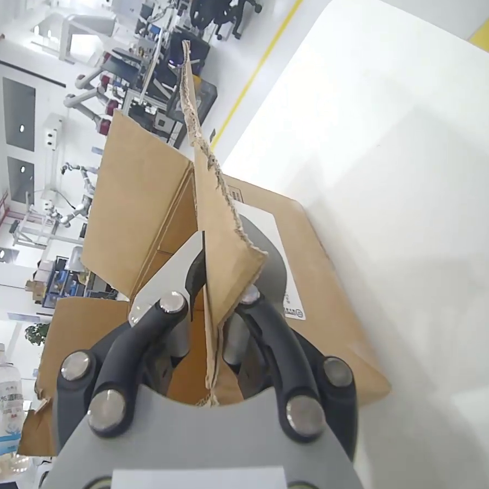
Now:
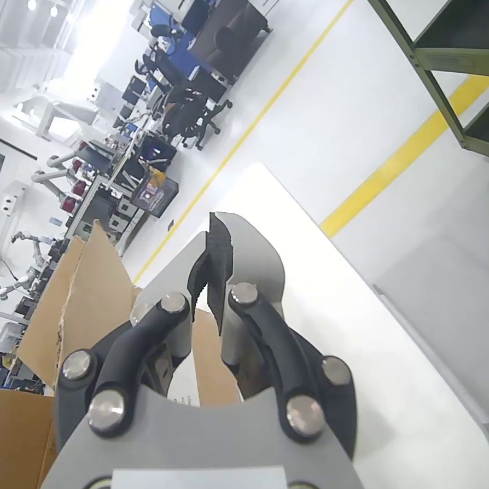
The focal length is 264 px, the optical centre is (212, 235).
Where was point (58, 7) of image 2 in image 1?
out of view
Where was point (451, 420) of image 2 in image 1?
out of view
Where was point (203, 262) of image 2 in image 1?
on the gripper
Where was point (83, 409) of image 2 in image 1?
on the gripper
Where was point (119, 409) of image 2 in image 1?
on the gripper
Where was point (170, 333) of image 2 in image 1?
on the gripper
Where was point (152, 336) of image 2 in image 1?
on the gripper
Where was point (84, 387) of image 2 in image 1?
on the gripper
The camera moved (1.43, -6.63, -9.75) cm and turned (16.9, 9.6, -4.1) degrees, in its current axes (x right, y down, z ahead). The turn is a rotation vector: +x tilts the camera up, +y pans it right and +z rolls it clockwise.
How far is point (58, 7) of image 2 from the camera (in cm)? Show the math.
In image 1: out of view, so can't triangulate
Depth by eye ≈ 417.5 cm
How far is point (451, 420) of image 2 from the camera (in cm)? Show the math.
In image 1: out of view, so can't triangulate
Depth by eye ≈ 22.7 cm
